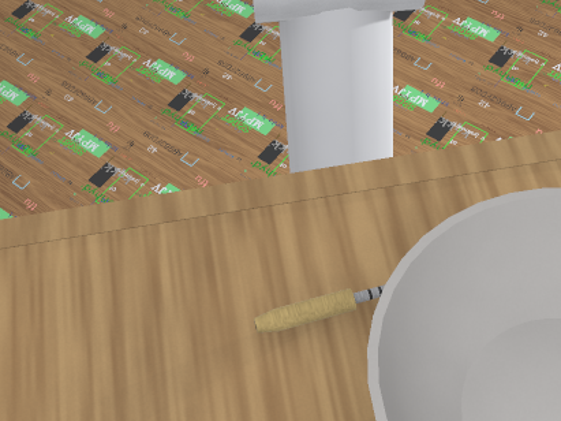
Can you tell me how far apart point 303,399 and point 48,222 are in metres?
0.115

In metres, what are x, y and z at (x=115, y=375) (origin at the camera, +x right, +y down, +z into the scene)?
(-0.053, 0.053, 0.326)

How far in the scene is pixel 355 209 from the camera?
14.11 inches

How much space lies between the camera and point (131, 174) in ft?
6.072

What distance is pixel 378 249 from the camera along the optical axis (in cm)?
34.8

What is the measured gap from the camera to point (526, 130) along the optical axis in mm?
1864

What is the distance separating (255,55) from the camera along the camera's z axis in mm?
2006

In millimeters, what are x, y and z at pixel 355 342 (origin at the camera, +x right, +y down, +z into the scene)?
(24, 43, 329)

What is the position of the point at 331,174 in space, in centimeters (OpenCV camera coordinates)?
(1.8, -1.3, 36.7)

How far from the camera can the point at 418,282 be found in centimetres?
30.9

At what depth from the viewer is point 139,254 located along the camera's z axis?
0.352m

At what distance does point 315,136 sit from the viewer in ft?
1.825

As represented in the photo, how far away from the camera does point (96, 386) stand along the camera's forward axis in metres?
0.324
